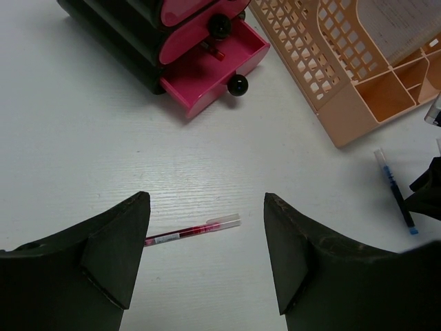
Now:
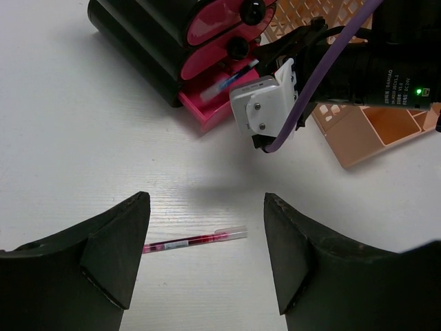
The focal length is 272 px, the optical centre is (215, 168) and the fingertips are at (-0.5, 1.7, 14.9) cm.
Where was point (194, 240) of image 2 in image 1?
[185, 232]
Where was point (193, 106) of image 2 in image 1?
[176, 92]
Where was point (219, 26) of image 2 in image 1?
[197, 3]
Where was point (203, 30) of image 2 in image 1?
[180, 9]
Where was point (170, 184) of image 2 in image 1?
[157, 176]
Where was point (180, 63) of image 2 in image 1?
[156, 46]
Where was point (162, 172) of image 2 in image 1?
[149, 164]
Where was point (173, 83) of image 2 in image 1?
[152, 68]
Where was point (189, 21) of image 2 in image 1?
[160, 1]
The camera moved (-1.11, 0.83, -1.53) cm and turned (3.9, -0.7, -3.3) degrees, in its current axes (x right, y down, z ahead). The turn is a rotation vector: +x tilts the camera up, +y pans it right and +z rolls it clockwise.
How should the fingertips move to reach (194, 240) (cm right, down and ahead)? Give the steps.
Same point in image 1: (185, 232)
Lens distortion: small
With the camera's turn undone = (185, 232) rotated by (-3.9, 0.7, 3.3) degrees = (184, 250)
Shift in x = 184 - 194 = -10 px
Pixels from centre = 184 - 215 = -31 px
Depth = (focal length * move right - pixels from centre * move ahead) / shift = (272 * (-1.11) - (-31) * (-1.53)) / (-10) = (-301.92 - 47.43) / (-10) = -349.35 / (-10) = 34.9 cm
Right of the camera = (x - centre x) * depth / focal length = (194 - 215) * 34.9 / 272 = -2.7 cm
Down from the camera = (y - centre y) * depth / focal length = (240 - 168) * 34.9 / 272 = 9.2 cm
From the fingertips = (right, down, depth) - fingertips = (-2.7, 9.2, 34.9) - (-0.5, 1.7, 14.9) = (-2.2, 7.5, 20.0) cm
If I closed now, would that point be between the fingertips? no
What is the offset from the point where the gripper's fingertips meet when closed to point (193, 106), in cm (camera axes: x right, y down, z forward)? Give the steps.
Same point in image 1: (176, 92)
Lens distortion: small
With the camera's turn undone = (176, 92) rotated by (-3.9, 0.7, 3.3) degrees = (184, 110)
Shift in x = 184 - 193 = -9 px, too small to triangulate
Estimated depth ~ 37.0 cm
Right of the camera = (x - centre x) * depth / focal length = (193 - 215) * 37.0 / 272 = -3.0 cm
Down from the camera = (y - centre y) * depth / focal length = (106 - 168) * 37.0 / 272 = -8.4 cm
From the fingertips = (right, down, depth) - fingertips = (-3.0, -8.4, 37.0) - (-0.5, 1.7, 14.9) = (-2.5, -10.1, 22.1) cm
If I closed now, would that point be between the fingertips? no
